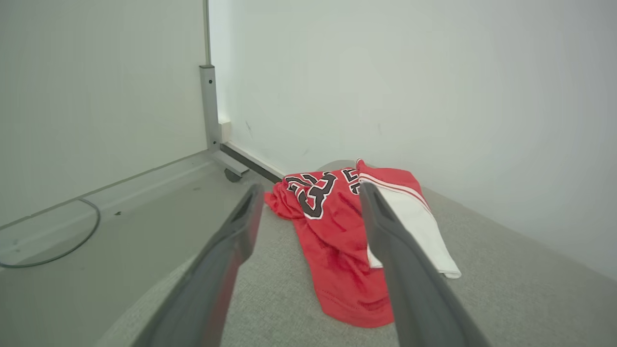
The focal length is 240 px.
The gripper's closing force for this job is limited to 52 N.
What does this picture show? A red and white jersey-like garment with dark lettering lies crumpled on a grey surface near pale walls, with two gripper fingers in the foreground.
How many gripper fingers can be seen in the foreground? There are two gripper fingers.
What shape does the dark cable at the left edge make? A curved loop
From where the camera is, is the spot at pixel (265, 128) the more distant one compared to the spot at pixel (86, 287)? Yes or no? yes
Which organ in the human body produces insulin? The pancreas
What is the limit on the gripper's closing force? 52 N
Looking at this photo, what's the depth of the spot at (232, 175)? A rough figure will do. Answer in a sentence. From where the picture was taken, the spot at (232, 175) is about 86 centimeters away.
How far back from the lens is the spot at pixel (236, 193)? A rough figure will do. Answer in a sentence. The distance between the lens and the spot at pixel (236, 193) is 83 centimeters.
